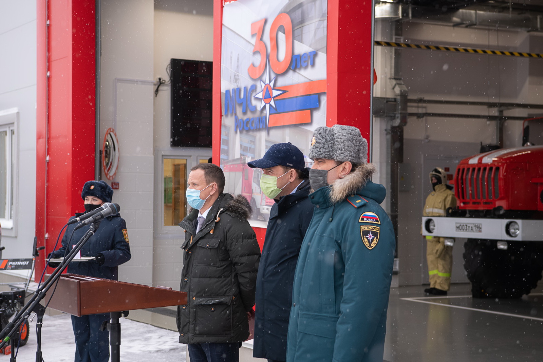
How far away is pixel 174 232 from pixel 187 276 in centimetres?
631

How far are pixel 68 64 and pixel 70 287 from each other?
20.7ft

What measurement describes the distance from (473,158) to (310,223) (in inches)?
288

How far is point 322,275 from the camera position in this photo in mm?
2471

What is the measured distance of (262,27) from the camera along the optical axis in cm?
544

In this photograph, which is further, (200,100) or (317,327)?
(200,100)

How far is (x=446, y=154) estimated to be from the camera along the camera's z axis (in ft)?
39.4

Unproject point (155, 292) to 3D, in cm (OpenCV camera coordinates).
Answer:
(-59, 57, 319)

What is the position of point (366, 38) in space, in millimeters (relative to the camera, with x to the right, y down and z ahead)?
(689, -1041, 4594)

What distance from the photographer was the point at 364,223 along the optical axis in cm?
243

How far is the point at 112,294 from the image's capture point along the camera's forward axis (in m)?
3.05

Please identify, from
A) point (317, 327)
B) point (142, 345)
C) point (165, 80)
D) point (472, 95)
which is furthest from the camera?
point (472, 95)

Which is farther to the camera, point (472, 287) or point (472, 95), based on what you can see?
point (472, 95)

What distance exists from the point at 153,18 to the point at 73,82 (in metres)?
1.74

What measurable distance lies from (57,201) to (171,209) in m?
1.82

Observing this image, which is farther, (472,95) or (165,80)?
(472,95)

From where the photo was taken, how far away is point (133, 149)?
9.35m

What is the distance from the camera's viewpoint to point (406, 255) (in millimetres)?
11555

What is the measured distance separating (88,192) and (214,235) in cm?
178

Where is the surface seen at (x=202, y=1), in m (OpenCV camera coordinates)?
(-1.12, -2.92, 10.25)

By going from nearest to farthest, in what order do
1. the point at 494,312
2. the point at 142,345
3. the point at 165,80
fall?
the point at 142,345 → the point at 494,312 → the point at 165,80

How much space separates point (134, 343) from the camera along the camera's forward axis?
6.81 metres

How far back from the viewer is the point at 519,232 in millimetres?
7594
